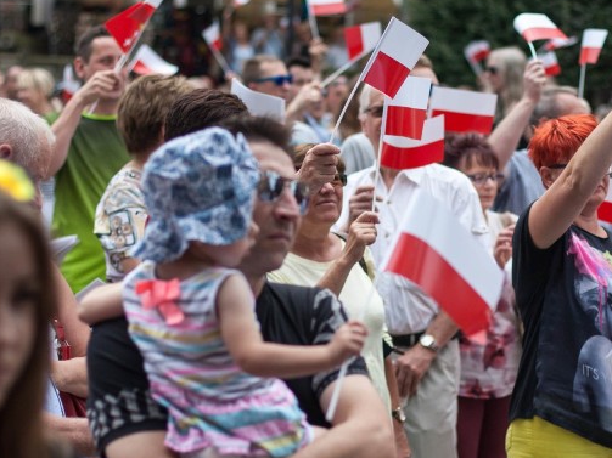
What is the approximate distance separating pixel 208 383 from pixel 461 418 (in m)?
3.52

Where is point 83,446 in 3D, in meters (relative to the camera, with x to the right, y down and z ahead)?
(-0.54, 0.53, 3.79)

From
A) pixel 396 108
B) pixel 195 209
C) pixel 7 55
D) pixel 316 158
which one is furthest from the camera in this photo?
pixel 7 55

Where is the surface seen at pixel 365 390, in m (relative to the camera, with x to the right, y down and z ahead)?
(0.12, 0.33, 3.14)

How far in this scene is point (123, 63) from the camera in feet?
21.8

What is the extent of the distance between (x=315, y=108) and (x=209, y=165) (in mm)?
6442

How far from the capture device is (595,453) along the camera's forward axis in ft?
15.4

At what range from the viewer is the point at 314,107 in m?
9.18

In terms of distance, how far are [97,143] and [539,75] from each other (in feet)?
7.58

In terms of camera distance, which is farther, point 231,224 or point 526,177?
point 526,177

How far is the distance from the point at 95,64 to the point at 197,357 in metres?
4.37

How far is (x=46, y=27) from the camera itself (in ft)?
87.1

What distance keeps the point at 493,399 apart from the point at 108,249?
82.5 inches

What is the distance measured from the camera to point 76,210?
6.20 m

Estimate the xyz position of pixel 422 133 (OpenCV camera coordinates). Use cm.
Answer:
(44, -36, 577)

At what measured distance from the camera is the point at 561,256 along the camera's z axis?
472cm

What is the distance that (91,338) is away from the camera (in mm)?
3100

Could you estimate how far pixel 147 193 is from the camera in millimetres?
2942

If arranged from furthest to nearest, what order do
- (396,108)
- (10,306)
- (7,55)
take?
(7,55), (396,108), (10,306)

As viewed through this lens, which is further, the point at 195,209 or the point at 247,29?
the point at 247,29

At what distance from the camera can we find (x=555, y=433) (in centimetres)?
471

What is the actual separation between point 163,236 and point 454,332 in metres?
3.10

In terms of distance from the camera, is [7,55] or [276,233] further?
[7,55]
